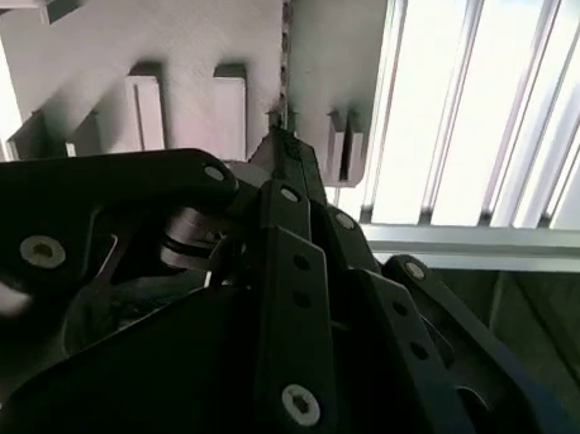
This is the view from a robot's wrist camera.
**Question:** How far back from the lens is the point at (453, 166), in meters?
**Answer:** 0.319 m

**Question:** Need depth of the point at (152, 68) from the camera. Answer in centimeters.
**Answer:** 26.9 cm

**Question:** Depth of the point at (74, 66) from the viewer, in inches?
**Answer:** 10.5 in

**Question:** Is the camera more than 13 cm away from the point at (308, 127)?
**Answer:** yes

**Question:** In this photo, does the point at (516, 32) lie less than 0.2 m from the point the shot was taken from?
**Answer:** no

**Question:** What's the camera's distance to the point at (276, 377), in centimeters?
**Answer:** 6.9 cm

